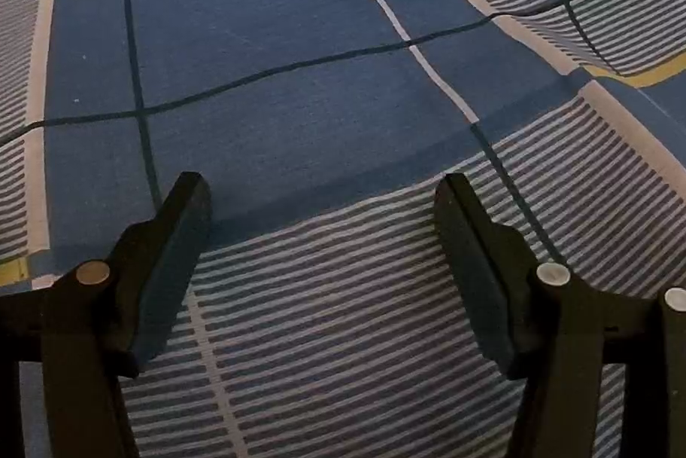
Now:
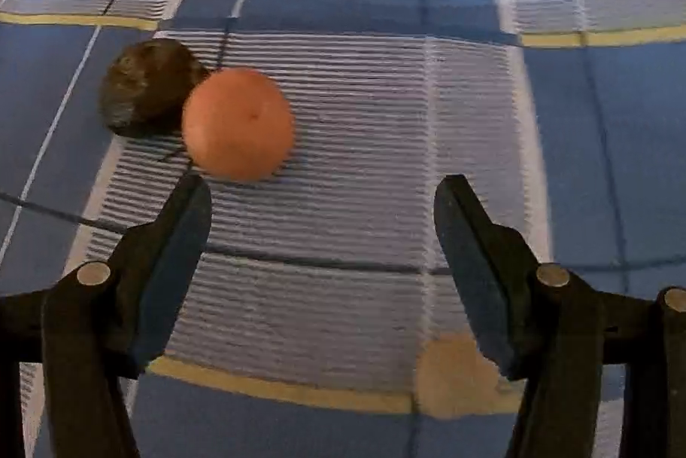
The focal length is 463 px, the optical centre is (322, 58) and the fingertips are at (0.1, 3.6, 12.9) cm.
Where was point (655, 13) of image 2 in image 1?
out of view
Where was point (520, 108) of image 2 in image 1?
[41, 7]
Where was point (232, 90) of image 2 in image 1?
out of view
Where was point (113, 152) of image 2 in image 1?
out of view
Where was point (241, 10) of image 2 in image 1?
out of view
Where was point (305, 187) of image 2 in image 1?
out of view
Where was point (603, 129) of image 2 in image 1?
[129, 0]
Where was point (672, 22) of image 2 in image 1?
out of view
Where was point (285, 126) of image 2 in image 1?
out of view
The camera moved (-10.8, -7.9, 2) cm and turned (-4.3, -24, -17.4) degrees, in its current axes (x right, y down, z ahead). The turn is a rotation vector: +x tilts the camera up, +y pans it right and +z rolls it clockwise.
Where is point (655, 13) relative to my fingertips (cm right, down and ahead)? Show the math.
Match in image 1: out of view, so can't triangulate
Depth ≈ 18.0 cm
Right of the camera ≈ 16.1 cm
Down from the camera ≈ -2.2 cm
Offset = (right, down, depth) − fingertips = (16.1, -2.2, 18.0) − (0.1, 3.6, 12.9) = (16.0, -5.8, 5.1) cm
Would closing now pinch that exact spot? no
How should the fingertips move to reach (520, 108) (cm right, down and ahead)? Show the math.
Match in image 1: (41, 7)
Lens distortion: too large to triangulate
Depth ≈ 17.9 cm
Right of the camera ≈ 8.2 cm
Down from the camera ≈ 2.1 cm
Offset = (right, down, depth) − fingertips = (8.2, 2.1, 17.9) − (0.1, 3.6, 12.9) = (8.1, -1.5, 5.0) cm
Would closing now pinch that exact spot? no
